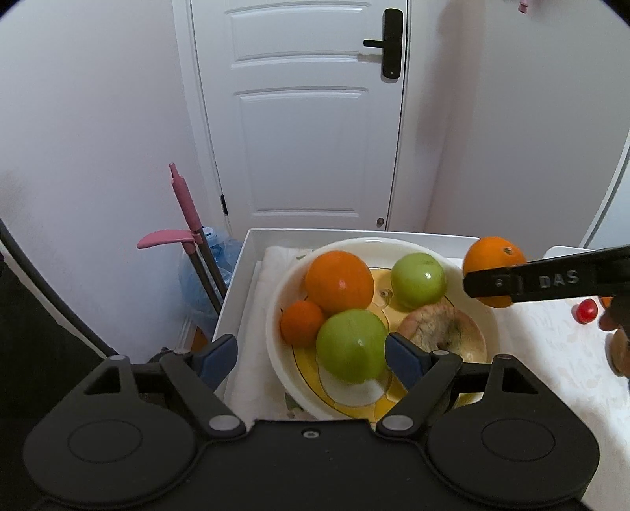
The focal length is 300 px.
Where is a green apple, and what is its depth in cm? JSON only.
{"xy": [352, 344], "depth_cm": 19.5}
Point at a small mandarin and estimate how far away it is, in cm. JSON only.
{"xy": [302, 322], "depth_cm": 22.2}
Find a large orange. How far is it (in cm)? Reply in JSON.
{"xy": [339, 281], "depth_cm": 23.6}
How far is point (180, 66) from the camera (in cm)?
82.3
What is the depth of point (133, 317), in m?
0.735
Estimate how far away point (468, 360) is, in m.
0.170
